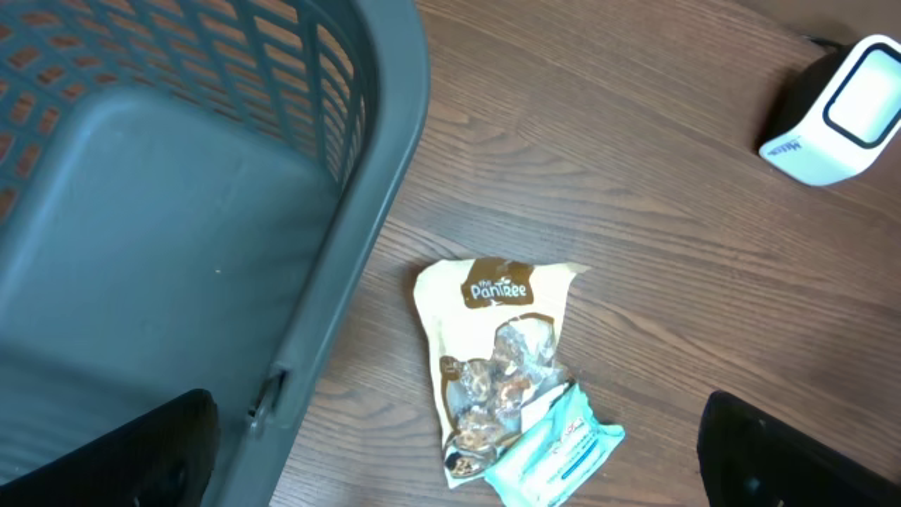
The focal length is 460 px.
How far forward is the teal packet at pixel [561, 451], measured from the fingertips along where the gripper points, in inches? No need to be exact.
9 inches or so.
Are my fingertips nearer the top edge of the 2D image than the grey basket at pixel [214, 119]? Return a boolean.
False.
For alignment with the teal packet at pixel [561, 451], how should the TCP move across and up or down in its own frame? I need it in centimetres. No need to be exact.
The gripper should go 10 centimetres to the right and 27 centimetres down.
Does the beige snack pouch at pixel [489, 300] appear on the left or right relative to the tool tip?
Right, I think.
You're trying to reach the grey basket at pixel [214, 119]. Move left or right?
Left, as far as I can tell.
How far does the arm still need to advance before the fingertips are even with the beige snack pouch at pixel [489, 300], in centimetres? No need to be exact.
Close to 27 centimetres.
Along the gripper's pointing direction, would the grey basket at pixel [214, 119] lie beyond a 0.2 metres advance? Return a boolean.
True
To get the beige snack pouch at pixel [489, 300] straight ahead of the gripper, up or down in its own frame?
Shift down.
